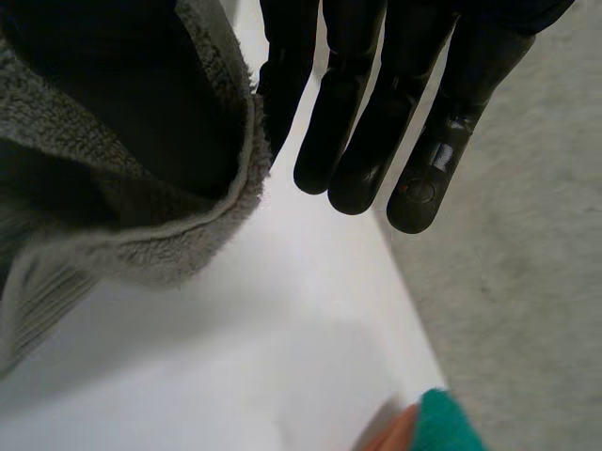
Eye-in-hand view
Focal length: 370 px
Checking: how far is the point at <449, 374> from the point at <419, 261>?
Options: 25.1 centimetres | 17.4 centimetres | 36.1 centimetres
17.4 centimetres
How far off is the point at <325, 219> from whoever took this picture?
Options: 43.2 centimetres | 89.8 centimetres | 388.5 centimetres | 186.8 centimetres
43.2 centimetres
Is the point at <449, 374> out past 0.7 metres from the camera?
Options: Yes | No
No
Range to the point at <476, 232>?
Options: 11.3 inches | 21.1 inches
21.1 inches
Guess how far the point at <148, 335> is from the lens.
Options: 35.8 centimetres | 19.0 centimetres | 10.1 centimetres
19.0 centimetres
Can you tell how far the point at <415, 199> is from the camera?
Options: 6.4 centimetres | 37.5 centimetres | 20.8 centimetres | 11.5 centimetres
11.5 centimetres
